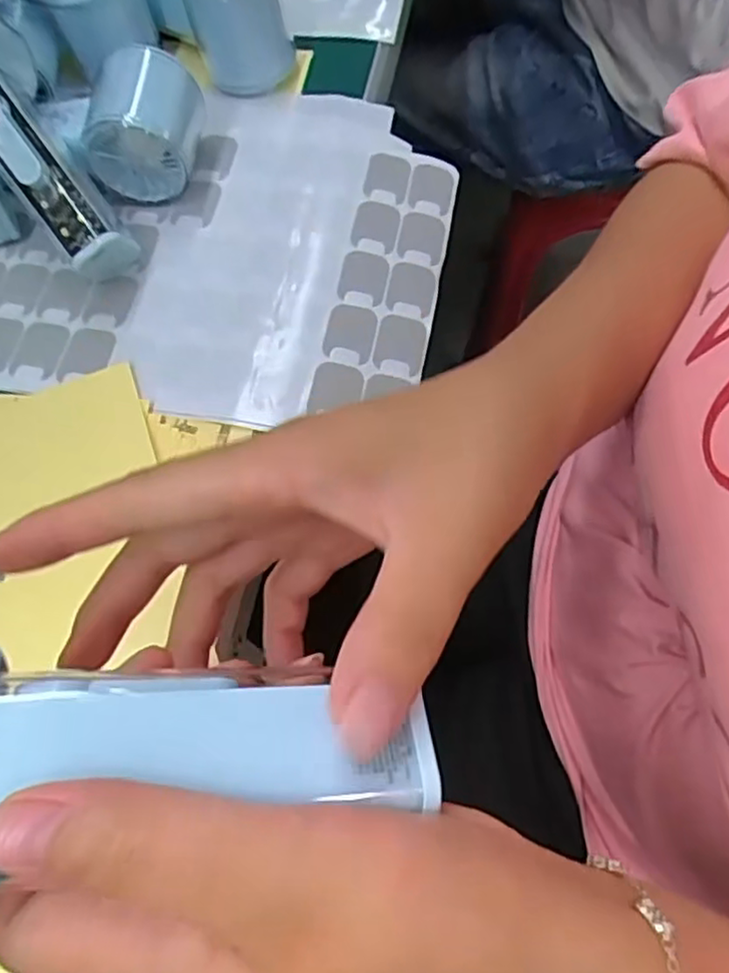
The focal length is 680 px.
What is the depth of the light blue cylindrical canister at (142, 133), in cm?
37.6
